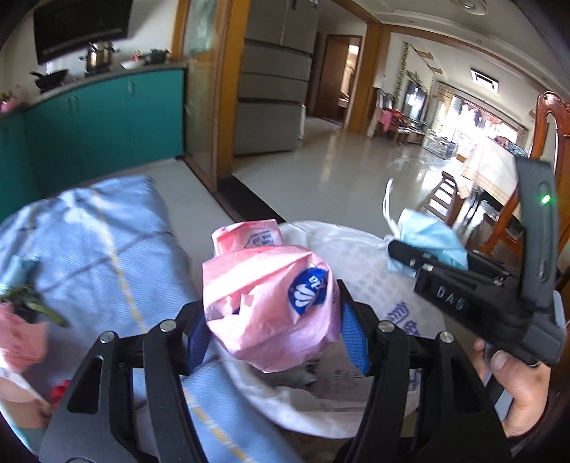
- How much further away from here is the surface at x=261, y=104 than the white printed trash bag located at x=356, y=242 in m?
- 1.195 metres
- Tell me if the surface at x=138, y=128 is farther away than the surface at x=218, y=103.
- yep
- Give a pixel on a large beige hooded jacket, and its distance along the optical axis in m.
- I don't see a large beige hooded jacket.
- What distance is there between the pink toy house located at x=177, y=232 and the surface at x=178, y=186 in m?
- I don't see a pink toy house.
- The surface at x=182, y=185 — depth in m?
- 1.290 metres
- Locate a crumpled pink plastic wrapper with one point.
- x=263, y=303
